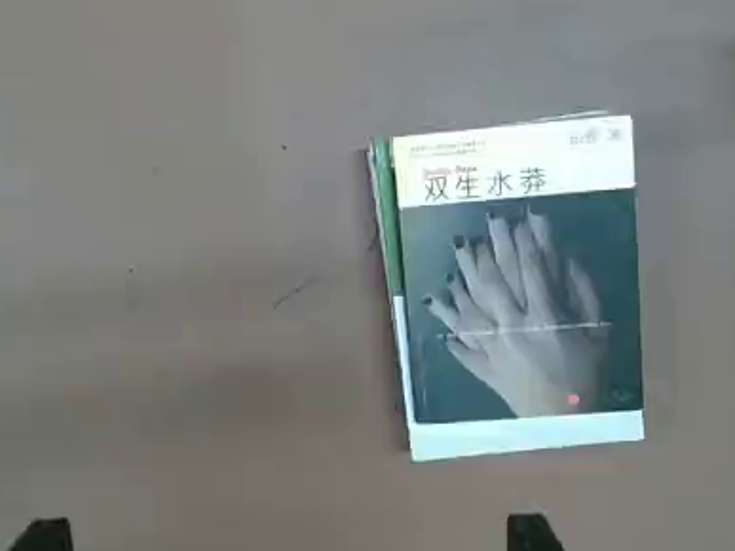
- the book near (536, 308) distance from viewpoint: 532 millimetres
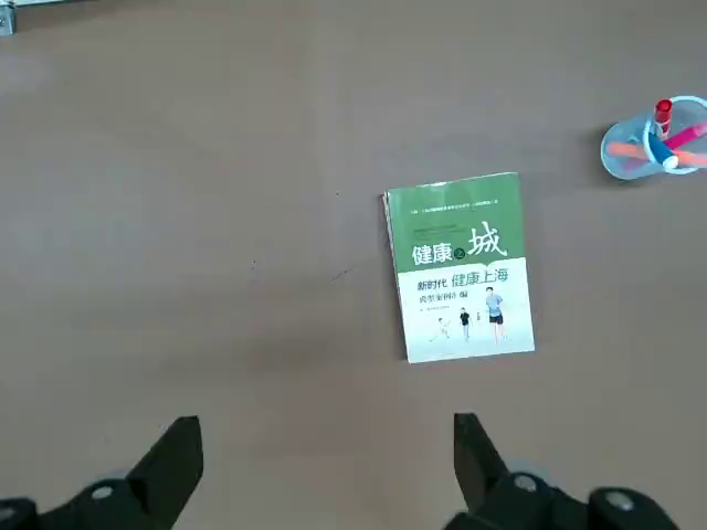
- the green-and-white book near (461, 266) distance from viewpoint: 575 millimetres
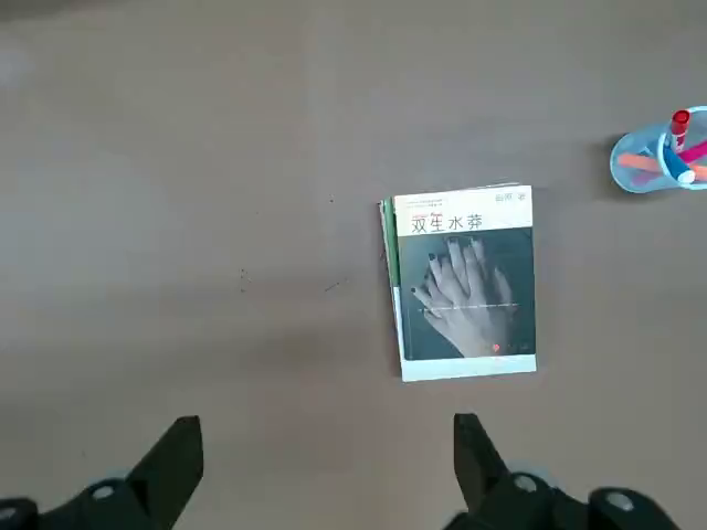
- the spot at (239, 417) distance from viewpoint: 611 millimetres
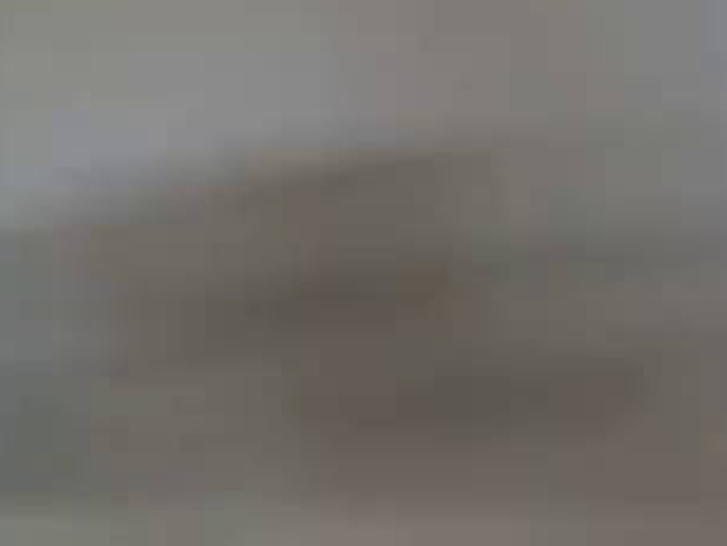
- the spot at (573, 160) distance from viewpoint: 606 millimetres
